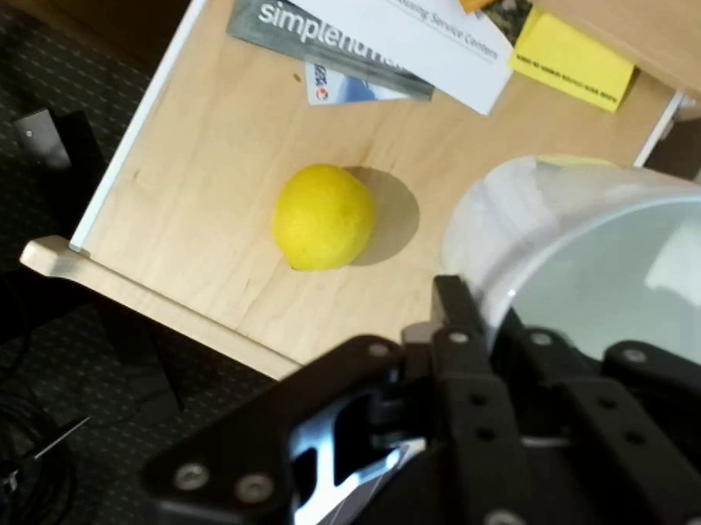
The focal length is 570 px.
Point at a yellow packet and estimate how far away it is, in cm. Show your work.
Pixel: (567, 61)
Edge pixels: (519, 35), (626, 89)
Size in the image = sqrt((626 - 519)**2 + (89 - 35)**2) = 120 px
True size ~ 8.9 cm
Distance = focal length * true size / size in the image = 570 * 8.9 / 120 = 42.3 cm
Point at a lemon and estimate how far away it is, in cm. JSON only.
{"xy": [321, 216], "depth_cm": 36.6}
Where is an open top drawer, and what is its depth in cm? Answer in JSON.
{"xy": [207, 176], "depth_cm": 41.6}
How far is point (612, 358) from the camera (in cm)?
12.2
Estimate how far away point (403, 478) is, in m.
0.089
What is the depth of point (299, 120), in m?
0.414
